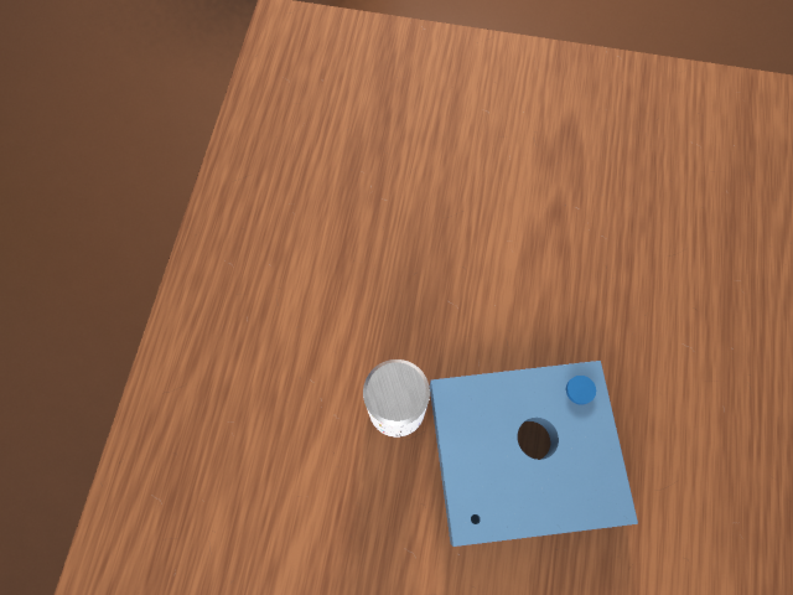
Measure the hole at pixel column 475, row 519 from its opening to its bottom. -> 12 millimeters
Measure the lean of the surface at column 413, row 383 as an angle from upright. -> 90°
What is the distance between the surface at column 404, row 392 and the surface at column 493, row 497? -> 161 millimeters
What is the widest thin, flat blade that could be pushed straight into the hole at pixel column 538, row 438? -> 45 millimeters
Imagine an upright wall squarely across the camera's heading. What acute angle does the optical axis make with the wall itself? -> 19°
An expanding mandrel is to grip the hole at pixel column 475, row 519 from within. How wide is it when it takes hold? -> 10 millimeters
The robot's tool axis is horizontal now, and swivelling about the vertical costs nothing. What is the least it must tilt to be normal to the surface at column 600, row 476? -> 90°
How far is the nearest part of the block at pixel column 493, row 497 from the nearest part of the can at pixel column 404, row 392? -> 9 millimeters
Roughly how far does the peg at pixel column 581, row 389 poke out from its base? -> 7 millimeters
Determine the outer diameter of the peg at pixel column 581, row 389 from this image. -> 32 millimeters
